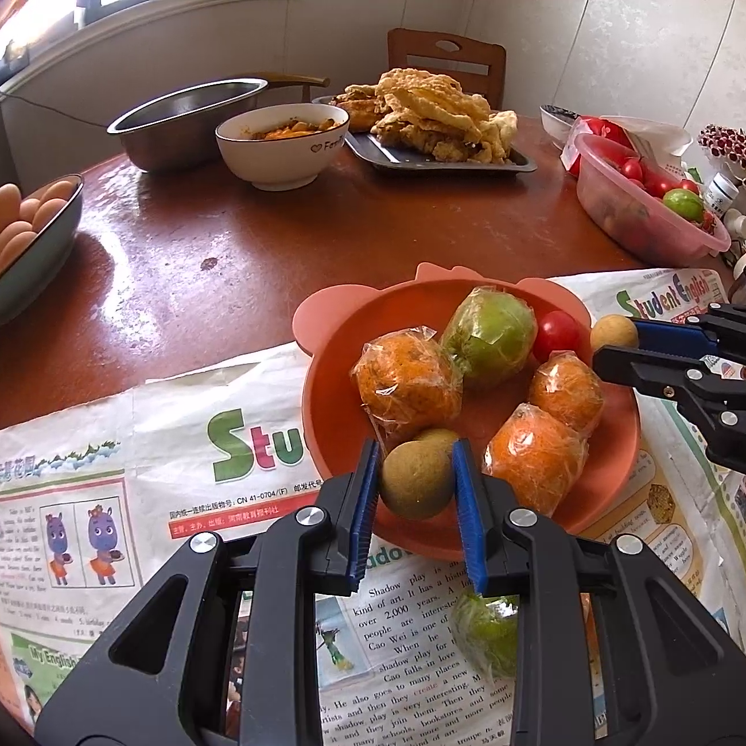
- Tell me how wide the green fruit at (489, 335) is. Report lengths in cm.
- ~3.7 centimeters
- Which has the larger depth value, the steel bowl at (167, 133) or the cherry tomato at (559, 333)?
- The steel bowl
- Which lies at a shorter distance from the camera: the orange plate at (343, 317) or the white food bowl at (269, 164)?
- The orange plate
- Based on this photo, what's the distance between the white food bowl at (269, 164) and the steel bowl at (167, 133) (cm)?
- ~13.1 centimeters
